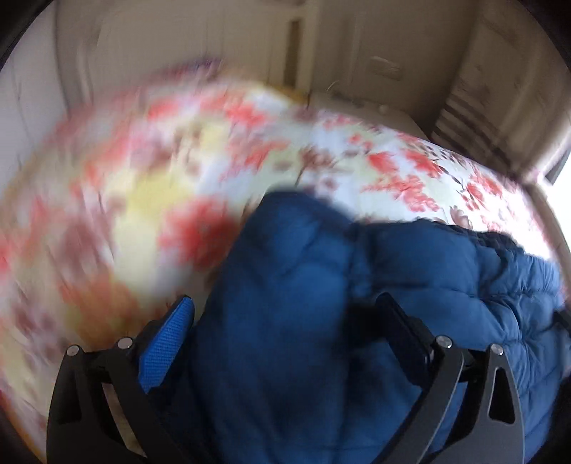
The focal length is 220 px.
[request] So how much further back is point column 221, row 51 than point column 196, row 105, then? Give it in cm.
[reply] Point column 221, row 51 is 47 centimetres farther back.
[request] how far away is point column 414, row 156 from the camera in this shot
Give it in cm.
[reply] Depth: 30 centimetres.
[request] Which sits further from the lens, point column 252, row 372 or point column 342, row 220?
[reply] Point column 342, row 220 is the more distant one.
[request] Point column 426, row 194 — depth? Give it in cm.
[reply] I'd say 25 centimetres.
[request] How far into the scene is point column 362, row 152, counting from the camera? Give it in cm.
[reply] Estimated at 28 centimetres.
